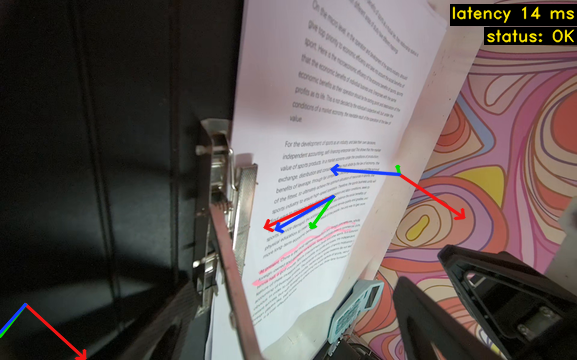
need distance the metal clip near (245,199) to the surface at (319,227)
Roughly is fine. 103mm
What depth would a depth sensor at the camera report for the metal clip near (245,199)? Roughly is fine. 98mm
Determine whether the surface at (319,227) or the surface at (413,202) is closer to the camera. The surface at (319,227)
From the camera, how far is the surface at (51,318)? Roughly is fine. 63mm
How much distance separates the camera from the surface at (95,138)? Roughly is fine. 55mm
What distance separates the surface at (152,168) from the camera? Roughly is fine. 68mm
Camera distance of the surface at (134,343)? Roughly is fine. 61mm
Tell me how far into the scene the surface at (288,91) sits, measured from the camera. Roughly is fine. 95mm
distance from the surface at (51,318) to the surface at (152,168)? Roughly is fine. 53mm
